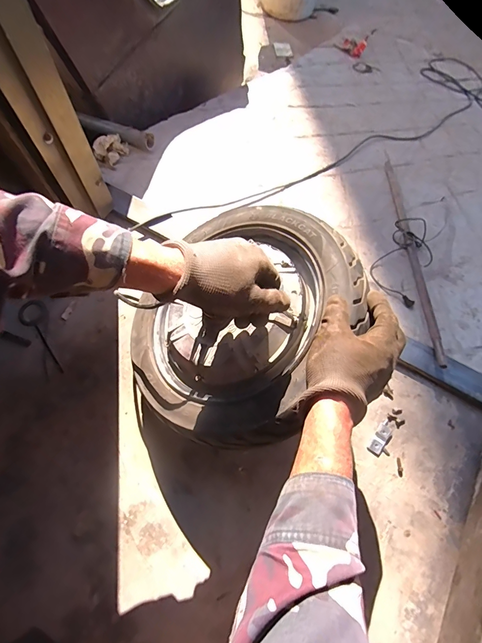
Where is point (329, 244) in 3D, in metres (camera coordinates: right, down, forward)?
(0.114, -0.100, 0.443)

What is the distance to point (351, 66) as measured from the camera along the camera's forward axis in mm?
1358

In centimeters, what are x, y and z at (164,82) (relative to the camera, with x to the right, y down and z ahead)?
(-20.4, -64.1, 91.6)

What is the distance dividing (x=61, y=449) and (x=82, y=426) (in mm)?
45

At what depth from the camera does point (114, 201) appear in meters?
0.682

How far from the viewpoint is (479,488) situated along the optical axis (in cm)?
51.4

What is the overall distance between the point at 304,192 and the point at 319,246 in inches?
17.05

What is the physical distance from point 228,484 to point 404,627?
12.50 inches

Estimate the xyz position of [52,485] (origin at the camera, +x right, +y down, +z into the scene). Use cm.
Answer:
(-29.4, 25.5, 53.4)

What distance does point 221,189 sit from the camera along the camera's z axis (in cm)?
80.7

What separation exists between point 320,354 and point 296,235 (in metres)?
0.201

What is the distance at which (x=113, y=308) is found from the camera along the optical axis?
0.632m

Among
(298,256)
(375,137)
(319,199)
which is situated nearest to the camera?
(298,256)

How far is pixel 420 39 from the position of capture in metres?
1.572

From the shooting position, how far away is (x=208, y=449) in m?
0.552

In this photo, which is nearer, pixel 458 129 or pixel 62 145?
pixel 62 145

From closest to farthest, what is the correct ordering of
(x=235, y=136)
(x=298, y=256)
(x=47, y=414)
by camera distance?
(x=298, y=256) < (x=47, y=414) < (x=235, y=136)

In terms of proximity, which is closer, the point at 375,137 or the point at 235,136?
the point at 235,136

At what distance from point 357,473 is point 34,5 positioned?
3.024 feet

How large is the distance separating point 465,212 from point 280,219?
66.9cm

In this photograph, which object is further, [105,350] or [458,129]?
[458,129]

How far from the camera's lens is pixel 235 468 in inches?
21.60

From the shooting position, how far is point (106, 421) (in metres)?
0.569
